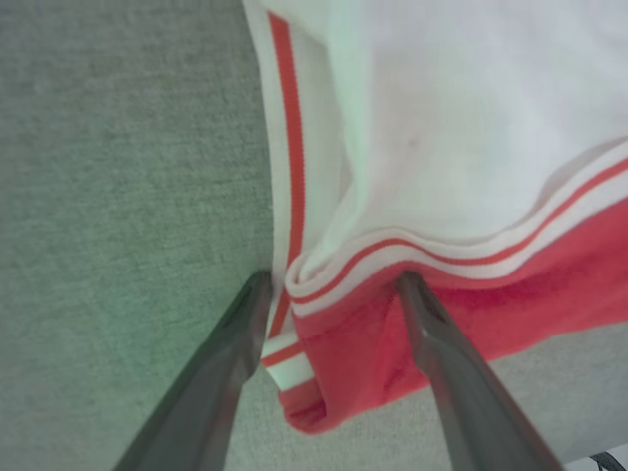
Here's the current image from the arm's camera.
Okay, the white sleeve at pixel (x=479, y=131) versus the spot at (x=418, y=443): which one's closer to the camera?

the white sleeve at pixel (x=479, y=131)

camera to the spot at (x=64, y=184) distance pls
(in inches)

3.5 inches

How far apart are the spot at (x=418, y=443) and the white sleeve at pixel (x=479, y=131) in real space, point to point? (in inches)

5.4 inches

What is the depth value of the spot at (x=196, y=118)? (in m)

0.084 meters

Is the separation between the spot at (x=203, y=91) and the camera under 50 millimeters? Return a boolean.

false

